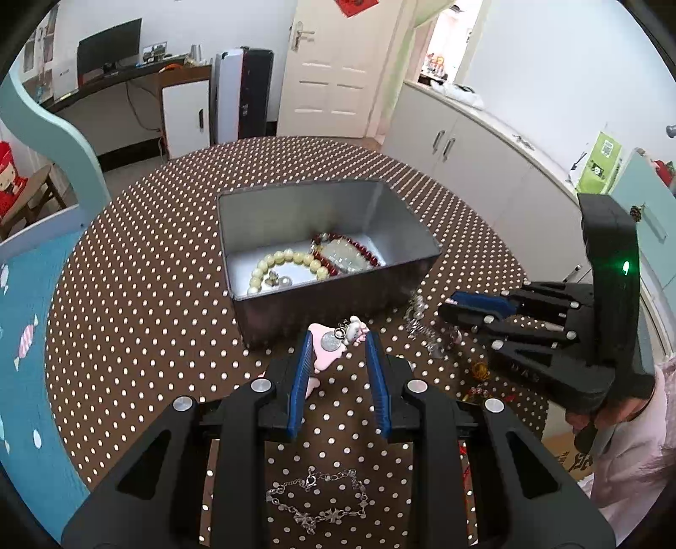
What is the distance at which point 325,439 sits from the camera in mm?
143

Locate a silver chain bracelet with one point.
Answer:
(317, 498)

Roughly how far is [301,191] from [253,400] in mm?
164

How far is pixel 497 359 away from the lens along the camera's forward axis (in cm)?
12.1

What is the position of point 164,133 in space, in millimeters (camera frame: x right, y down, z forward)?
(-977, -780, 1052)

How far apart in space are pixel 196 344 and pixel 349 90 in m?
2.264

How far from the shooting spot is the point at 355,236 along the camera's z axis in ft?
0.846

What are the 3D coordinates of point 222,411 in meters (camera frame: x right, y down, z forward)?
(-0.035, 0.042, 0.065)

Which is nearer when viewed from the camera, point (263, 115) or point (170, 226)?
point (170, 226)

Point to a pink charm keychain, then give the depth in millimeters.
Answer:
[325,359], 116 millimeters

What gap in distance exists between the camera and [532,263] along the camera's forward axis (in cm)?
72.3

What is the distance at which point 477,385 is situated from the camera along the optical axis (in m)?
0.184

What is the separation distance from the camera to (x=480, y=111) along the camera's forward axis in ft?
3.230

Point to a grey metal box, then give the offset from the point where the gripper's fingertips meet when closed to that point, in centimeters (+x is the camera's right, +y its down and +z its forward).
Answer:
(330, 304), offset (-0.5, -1.5, 3.0)

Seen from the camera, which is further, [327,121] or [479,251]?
[327,121]

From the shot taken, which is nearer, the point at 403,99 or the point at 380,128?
the point at 403,99

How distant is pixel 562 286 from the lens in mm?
160

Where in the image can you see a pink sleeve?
(634, 443)

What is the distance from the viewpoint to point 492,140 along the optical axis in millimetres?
732

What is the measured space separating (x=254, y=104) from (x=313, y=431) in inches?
67.31

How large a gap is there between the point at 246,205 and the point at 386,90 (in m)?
2.367
